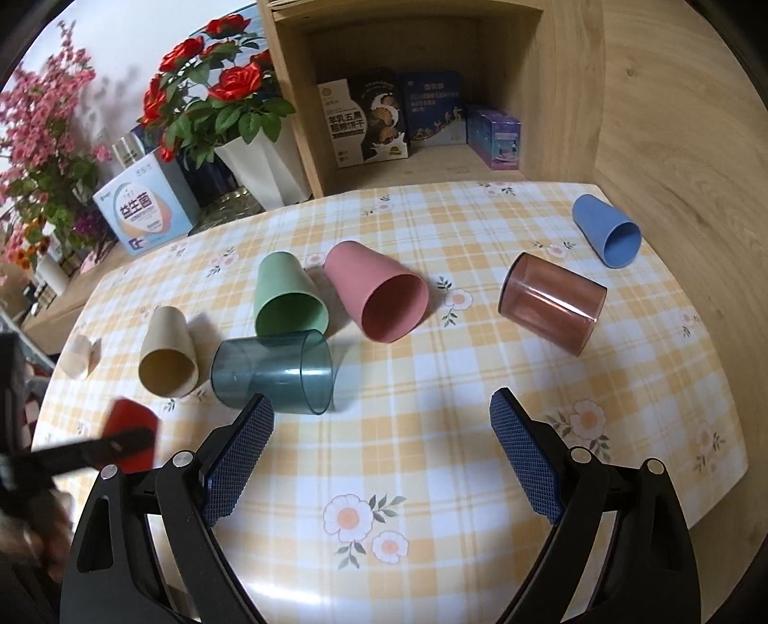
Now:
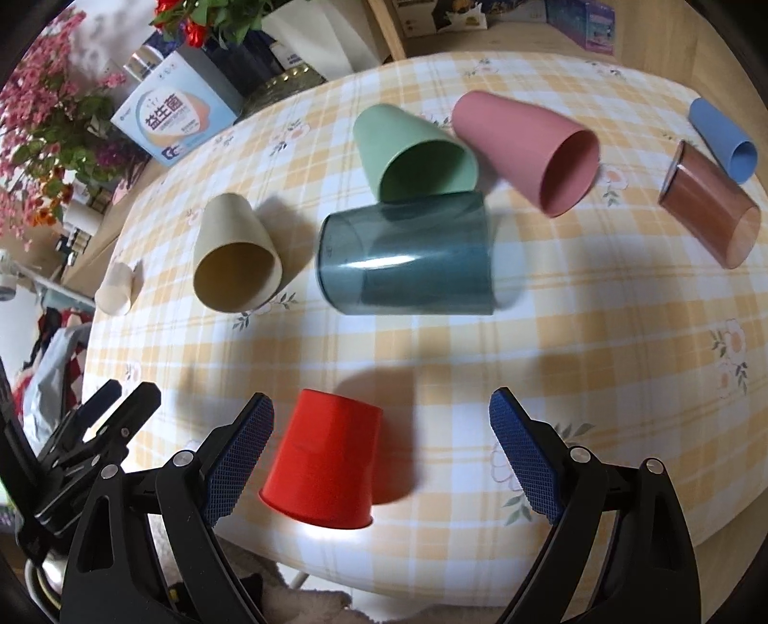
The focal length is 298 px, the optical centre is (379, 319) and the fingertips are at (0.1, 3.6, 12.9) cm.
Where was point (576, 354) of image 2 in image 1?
[391, 445]
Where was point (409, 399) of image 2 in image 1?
[268, 470]
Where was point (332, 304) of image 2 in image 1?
[222, 401]
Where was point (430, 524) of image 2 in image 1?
[283, 562]
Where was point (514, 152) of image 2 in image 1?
[353, 296]
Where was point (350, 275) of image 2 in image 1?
[234, 384]
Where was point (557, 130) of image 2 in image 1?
[375, 279]
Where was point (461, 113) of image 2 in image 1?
[330, 260]
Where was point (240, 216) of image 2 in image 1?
[175, 328]
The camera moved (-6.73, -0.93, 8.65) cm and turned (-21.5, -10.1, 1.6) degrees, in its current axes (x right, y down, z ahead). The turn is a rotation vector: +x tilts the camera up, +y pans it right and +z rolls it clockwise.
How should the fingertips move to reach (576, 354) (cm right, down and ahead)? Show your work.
Match in image 1: (391, 445)
Lens distortion: too large to triangulate
Estimated depth ≈ 15.2 cm
Right of the camera ≈ 12.0 cm
Down from the camera ≈ 2.2 cm
From the fingertips = (right, down, depth) − fingertips = (12.0, 2.2, 15.2) − (0.1, 3.6, 12.9) = (11.9, -1.4, 2.3) cm
Would the fingertips close on that exact spot? no
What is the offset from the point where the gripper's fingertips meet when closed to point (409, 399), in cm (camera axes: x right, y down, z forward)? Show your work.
Match in image 1: (268, 470)
Lens distortion: too large to triangulate
Estimated depth ≈ 17.8 cm
Right of the camera ≈ 1.9 cm
Down from the camera ≈ 4.9 cm
From the fingertips = (right, down, depth) − fingertips = (1.9, 4.9, 17.8) − (0.1, 3.6, 12.9) = (1.8, 1.3, 4.9) cm
Would the fingertips close on that exact spot? no
